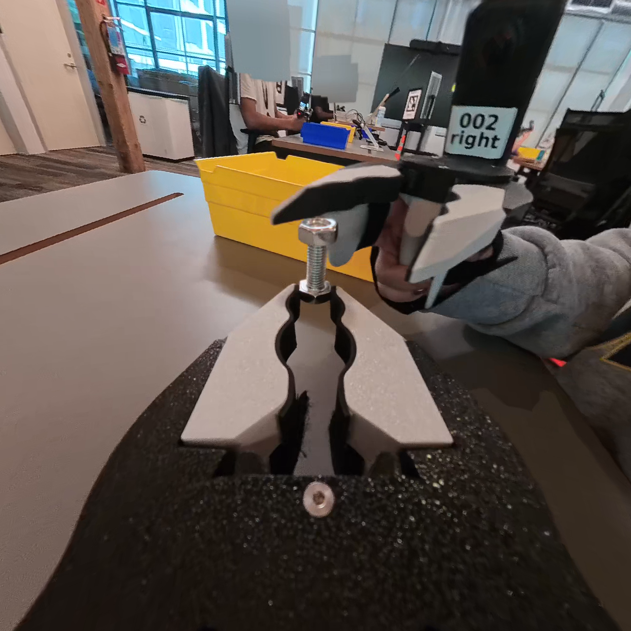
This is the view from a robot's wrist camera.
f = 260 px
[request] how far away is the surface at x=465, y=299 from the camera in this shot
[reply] 0.23 metres
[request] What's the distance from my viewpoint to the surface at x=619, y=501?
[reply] 0.17 metres
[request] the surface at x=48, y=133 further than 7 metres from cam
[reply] no
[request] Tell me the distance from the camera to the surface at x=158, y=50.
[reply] 4.68 metres
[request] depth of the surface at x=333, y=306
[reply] 0.12 metres
